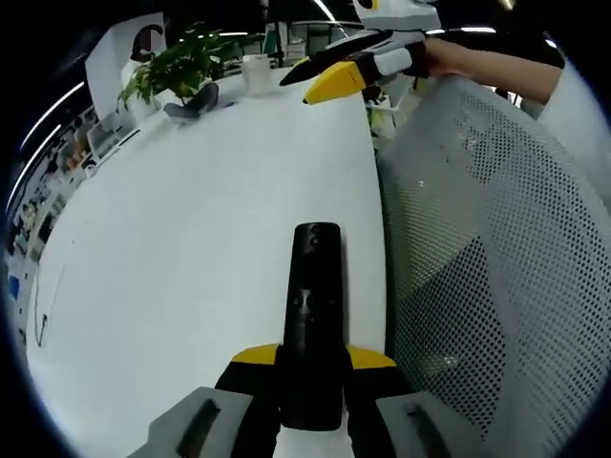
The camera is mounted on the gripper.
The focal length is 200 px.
Question: What's the camera's distance to pixel x=404, y=208? Reply in plain English.
Answer: That's 18.9 cm.

Question: So how far away from us is pixel x=152, y=273 in this picture? Reply in plain English.
Answer: Roughly 15.9 cm from the viewpoint.

Question: Find the depth of pixel x=192, y=233. Reply in plain English.
Answer: Its depth is about 18.5 cm.

Question: Along the camera's optical axis, how much farther is pixel x=252, y=341 than pixel x=221, y=381? Reply in plain English.
Answer: Pixel x=252, y=341 is farther by 6.4 cm.

Question: In terms of distance from the camera, does pixel x=165, y=185 exceed pixel x=347, y=319? Write 1 for yes and 0 for no.
Answer: 1

Question: Distance between pixel x=192, y=233 and pixel x=347, y=319 please
Reply in plain English.
Answer: It comes to 17.4 cm.

